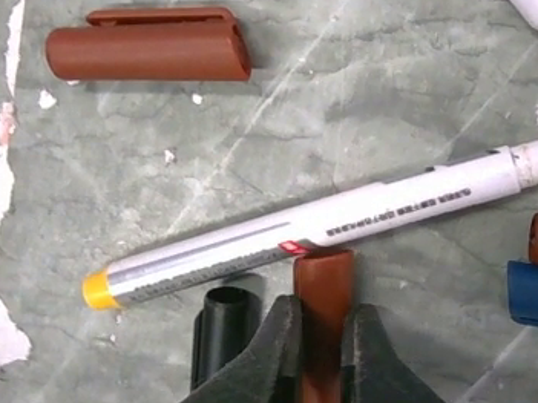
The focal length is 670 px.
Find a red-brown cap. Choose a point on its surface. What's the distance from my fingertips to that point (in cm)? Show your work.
Where the fingertips would meet: at (334, 321), depth ≈ 14.9 cm
Red-brown cap: at (138, 42), depth ≈ 13.3 cm
Forward = object depth - fingertip depth = 13.3 - 14.9 = -1.6 cm
Right of the fingertips ≈ -3.9 cm
Down from the fingertips ≈ -5.8 cm
Distance = √(forward² + right² + down²) = √((-1.6)² + (-3.9)² + (-5.8)²) = 7.2 cm
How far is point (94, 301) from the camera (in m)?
0.155
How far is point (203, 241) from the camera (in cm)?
14.9
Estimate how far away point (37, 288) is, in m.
0.164
